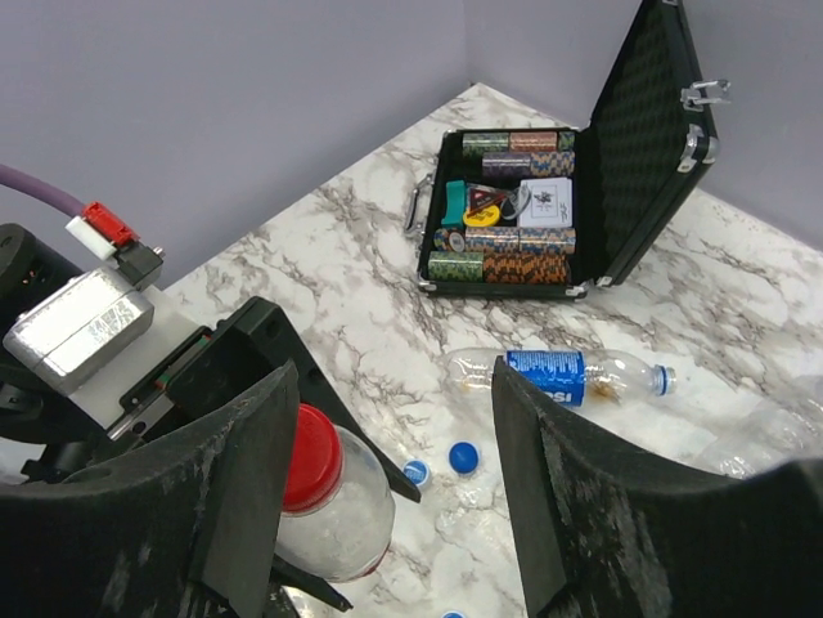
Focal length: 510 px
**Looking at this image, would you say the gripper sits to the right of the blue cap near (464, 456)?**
No.

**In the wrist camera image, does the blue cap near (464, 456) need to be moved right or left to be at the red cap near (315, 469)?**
Left.

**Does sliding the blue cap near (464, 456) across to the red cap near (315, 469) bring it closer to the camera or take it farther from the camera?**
Closer.

